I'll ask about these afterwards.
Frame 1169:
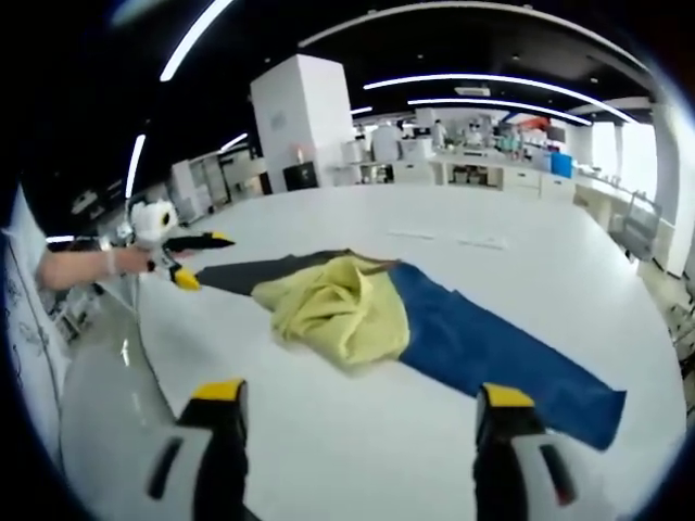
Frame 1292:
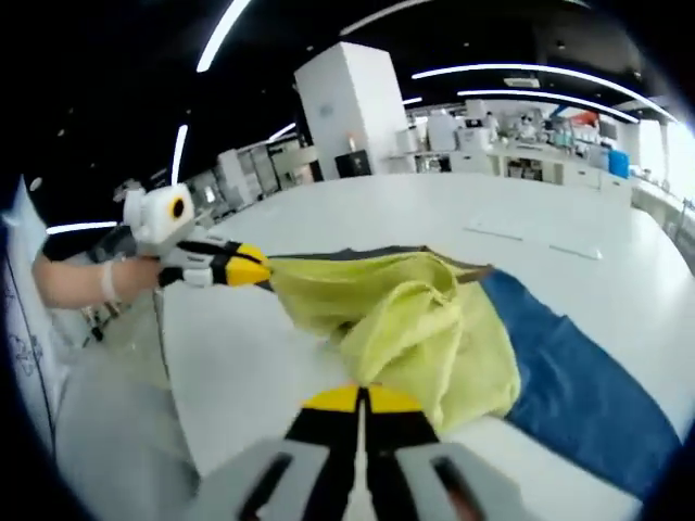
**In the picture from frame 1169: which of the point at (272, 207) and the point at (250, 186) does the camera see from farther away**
the point at (250, 186)

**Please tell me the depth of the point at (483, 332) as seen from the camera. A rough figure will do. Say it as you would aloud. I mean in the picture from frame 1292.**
twenty-one centimetres

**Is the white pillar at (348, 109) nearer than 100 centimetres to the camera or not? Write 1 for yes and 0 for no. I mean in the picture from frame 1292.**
0

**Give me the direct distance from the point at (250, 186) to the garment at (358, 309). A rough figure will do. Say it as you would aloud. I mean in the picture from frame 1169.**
six hundred fifty-five centimetres

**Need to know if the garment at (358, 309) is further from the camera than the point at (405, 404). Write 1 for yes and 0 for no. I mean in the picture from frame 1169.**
1

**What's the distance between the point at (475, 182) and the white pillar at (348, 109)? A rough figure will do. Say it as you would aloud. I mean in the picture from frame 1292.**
two hundred thirty-seven centimetres

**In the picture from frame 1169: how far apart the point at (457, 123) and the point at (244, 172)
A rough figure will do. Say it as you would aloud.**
six hundred thirty-five centimetres

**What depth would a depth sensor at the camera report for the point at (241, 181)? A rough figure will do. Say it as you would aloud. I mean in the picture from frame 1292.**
five hundred five centimetres

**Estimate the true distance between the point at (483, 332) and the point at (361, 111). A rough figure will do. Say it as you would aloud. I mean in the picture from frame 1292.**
two hundred eighty-four centimetres

